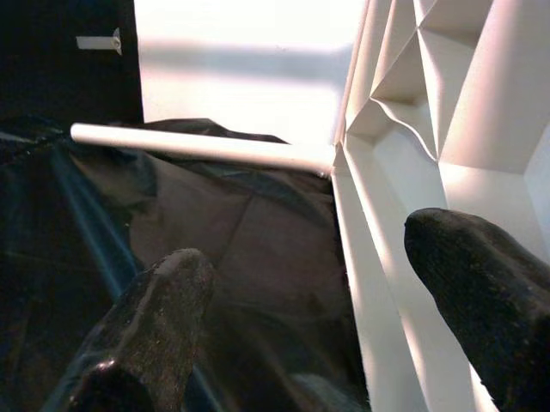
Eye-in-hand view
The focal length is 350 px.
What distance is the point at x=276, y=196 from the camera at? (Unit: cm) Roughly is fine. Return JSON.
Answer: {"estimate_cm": 49}
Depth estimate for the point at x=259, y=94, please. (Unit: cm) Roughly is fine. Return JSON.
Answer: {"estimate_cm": 61}
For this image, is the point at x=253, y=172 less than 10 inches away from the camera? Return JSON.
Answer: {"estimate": false}
